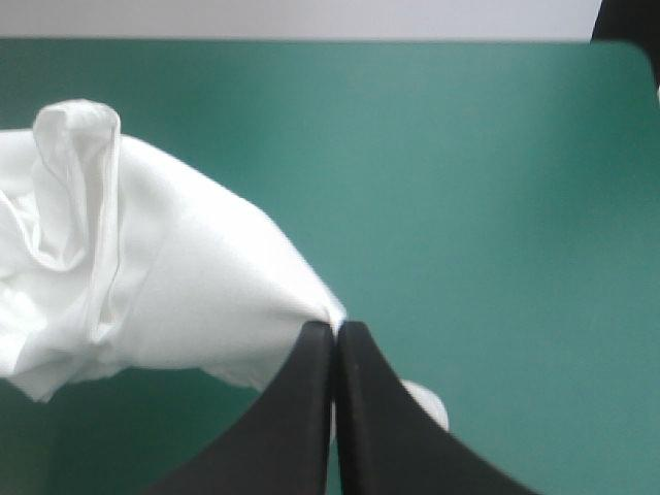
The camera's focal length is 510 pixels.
Note to self: check how much farther the point at <251, 173> is from the camera than the point at <434, 323>. Report lengths in metres. Format: JSON
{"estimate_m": 0.077}

Give the 3D distance separating the point at <251, 173> and the point at <78, 410>. Report lengths in metres. Format: JSON
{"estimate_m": 0.269}

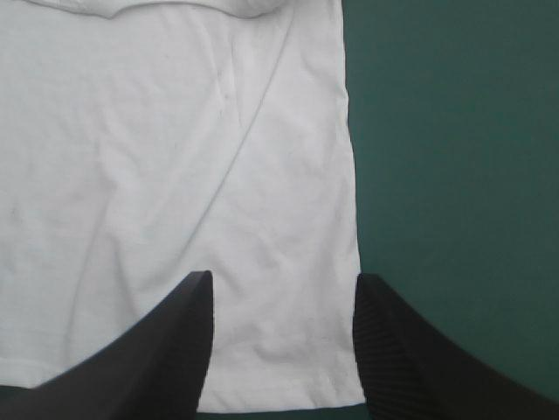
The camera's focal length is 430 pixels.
Note to self: check how much farther the point at <48, 27> is from the camera than the point at <526, 210>. Report lengths in metres. Format: JSON
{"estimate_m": 0.076}

Give the 3D distance separating the point at <48, 27> and the point at <375, 76>. Report lengths in metres. Format: JSON
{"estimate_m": 0.302}

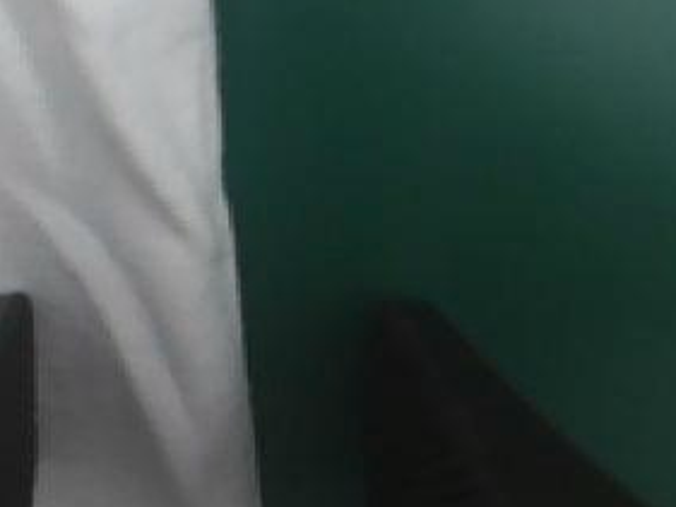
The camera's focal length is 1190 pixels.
Give the 3D distance separating the point at <374, 114> and the point at <398, 135>. Report lengths in metres. Format: JSON
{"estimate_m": 0.003}

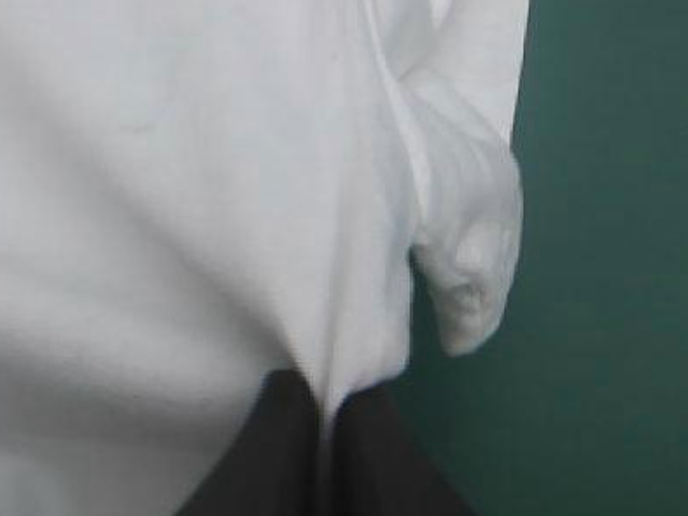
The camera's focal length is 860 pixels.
Give the 3D distance separating the point at <238, 466> and the point at <251, 452>. Report lengths in metres. Format: JSON
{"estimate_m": 0.003}

